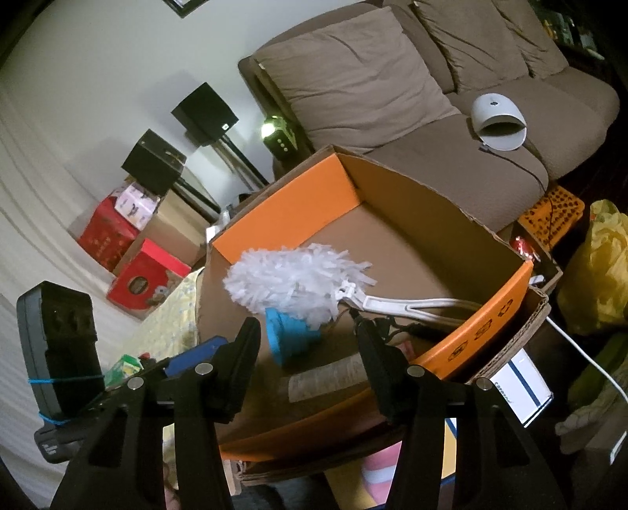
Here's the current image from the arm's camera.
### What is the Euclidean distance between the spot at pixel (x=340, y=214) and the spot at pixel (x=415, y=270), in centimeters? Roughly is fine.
~17 cm

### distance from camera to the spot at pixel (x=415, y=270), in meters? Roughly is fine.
~0.24 m

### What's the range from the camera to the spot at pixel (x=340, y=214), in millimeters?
~375 mm

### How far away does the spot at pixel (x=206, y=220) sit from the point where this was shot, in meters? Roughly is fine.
~1.05 m

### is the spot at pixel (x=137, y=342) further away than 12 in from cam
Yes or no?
yes

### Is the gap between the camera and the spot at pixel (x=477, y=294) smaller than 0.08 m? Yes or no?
no

